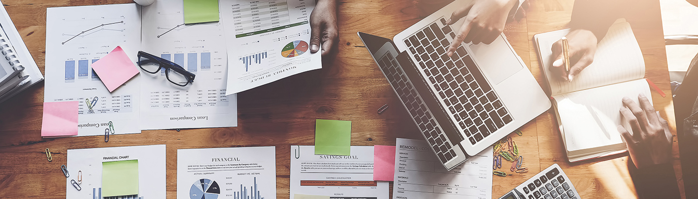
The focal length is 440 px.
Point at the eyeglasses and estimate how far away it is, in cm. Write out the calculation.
Location: (169, 67)
Edges: (138, 56), (193, 81)
Size in the image = √((193 − 138)² + (81 − 56)²) = 60 px
Physical size ≈ 13.4 cm
Depth = focal length × physical size ÷ size in the image = 440 × 13.4 ÷ 60 = 98.3 cm
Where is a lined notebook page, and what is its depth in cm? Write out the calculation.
Location: (605, 63)
Edges: (544, 67), (641, 55)
Size in the image = √((641 − 544)² + (67 − 55)²) = 98 px
Physical size ≈ 21.1 cm
Depth = focal length × physical size ÷ size in the image = 440 × 21.1 ÷ 98 = 94.7 cm
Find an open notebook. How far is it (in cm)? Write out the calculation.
Location: (596, 92)
Edges: (581, 160), (617, 21)
Size in the image = √((617 − 581)² + (160 − 21)²) = 144 px
Physical size ≈ 30.7 cm
Depth = focal length × physical size ÷ size in the image = 440 × 30.7 ÷ 144 = 93.8 cm
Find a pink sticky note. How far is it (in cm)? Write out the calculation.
Location: (114, 69)
Edges: (98, 75), (132, 62)
Size in the image = √((132 − 98)² + (75 − 62)²) = 36 px
Physical size ≈ 8.1 cm
Depth = focal length × physical size ÷ size in the image = 440 × 8.1 ÷ 36 = 99.0 cm
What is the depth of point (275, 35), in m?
0.946
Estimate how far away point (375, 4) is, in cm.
97.3
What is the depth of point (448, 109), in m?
0.914
